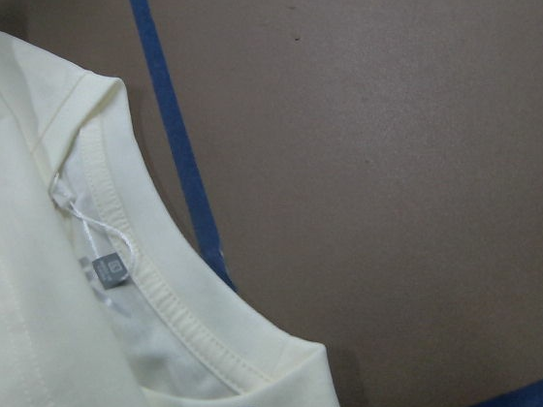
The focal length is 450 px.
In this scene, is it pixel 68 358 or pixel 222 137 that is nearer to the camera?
pixel 68 358

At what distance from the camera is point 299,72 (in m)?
0.222

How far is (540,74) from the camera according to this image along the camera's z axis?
19.8cm

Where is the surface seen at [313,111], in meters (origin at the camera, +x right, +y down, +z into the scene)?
(0.020, -0.044, 0.213)

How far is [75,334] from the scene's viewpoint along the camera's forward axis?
19.0 centimetres

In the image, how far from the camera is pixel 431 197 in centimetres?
18.8

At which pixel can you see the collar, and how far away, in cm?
(151, 280), 19.8 cm

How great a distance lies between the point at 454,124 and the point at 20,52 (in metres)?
0.243

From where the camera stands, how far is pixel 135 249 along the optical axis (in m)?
0.205

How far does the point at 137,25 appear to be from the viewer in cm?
25.3

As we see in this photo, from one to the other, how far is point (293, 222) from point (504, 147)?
0.096 m

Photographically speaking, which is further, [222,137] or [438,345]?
[222,137]

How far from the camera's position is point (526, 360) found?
0.158 meters

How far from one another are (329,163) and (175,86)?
9.3 centimetres

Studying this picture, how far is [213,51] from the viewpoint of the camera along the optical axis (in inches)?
9.30

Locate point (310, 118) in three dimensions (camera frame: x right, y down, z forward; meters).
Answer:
(0.019, -0.040, 0.212)

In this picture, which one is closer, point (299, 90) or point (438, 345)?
point (438, 345)

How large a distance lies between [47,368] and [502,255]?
187 mm
